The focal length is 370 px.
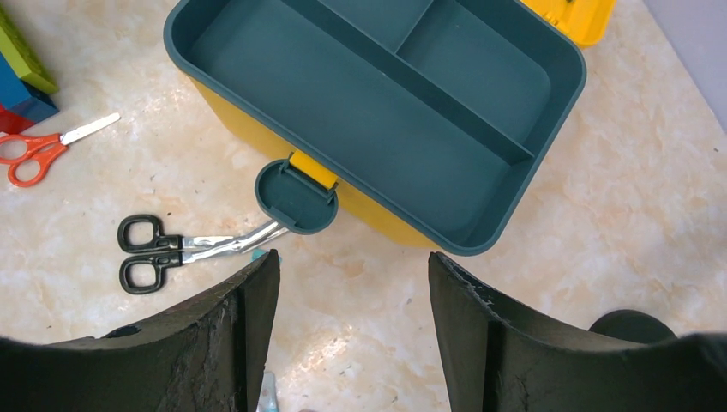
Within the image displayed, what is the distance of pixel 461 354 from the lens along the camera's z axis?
0.335 ft

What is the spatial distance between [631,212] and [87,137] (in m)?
0.508

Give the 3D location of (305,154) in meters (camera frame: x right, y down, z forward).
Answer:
(-0.031, -0.029, 0.199)

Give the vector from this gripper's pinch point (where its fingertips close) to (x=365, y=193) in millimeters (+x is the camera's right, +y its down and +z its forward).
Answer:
(5, -29, 52)

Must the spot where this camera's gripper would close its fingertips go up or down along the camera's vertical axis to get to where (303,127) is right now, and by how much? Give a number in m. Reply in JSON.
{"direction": "up", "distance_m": 0.069}

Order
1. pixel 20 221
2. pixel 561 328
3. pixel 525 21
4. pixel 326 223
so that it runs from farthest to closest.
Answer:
pixel 20 221 → pixel 525 21 → pixel 326 223 → pixel 561 328

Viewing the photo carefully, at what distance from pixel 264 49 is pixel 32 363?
21.5 centimetres

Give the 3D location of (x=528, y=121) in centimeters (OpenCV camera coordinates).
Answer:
(11.0, -5.8, 24.7)

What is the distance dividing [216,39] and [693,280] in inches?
19.38

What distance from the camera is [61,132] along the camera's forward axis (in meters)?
0.295

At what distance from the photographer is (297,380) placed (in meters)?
0.308

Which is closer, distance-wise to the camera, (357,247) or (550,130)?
(550,130)

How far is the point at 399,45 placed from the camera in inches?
8.80

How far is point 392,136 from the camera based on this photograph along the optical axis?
0.757 ft

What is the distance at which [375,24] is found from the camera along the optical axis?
230mm

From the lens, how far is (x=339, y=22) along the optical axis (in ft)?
0.706

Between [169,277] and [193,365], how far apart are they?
261mm

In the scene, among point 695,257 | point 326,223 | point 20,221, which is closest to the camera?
point 326,223

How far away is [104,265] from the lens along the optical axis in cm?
29.2

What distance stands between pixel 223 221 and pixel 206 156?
57 mm

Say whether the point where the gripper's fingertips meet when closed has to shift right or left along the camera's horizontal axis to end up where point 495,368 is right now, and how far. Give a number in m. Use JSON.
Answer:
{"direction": "right", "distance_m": 0.032}

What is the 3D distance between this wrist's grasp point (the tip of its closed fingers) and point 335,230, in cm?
17.7

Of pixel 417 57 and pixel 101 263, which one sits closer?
pixel 417 57

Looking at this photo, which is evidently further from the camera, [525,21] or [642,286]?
[642,286]

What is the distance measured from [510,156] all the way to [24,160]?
1.195ft

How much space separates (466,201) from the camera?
0.773 feet

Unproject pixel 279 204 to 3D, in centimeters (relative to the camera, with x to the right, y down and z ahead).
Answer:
(-4.8, -0.2, 21.2)
